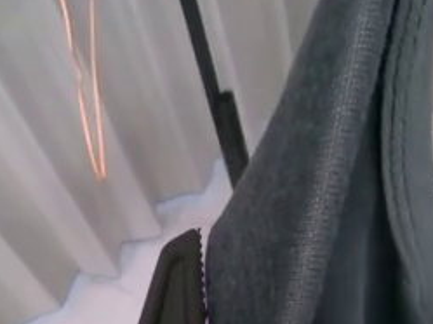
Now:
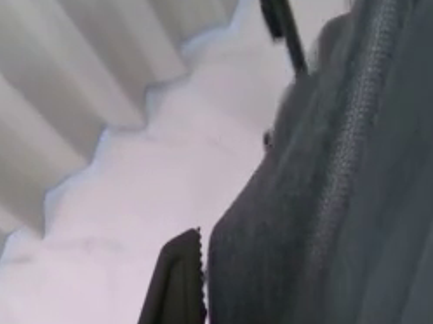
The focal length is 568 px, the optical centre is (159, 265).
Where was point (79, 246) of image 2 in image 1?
out of view
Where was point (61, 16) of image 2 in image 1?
[53, 177]
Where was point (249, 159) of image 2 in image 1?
hidden
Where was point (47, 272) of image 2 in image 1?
out of view
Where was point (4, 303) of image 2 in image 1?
out of view
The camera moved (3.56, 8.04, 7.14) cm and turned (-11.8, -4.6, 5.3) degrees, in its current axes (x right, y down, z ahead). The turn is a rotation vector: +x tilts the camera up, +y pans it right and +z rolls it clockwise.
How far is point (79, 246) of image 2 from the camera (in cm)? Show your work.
Same point in image 1: out of view, so can't triangulate
Estimated depth ≈ 147.8 cm
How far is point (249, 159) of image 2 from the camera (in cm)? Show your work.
Same point in image 1: hidden, so can't triangulate
Estimated depth ≈ 136.9 cm
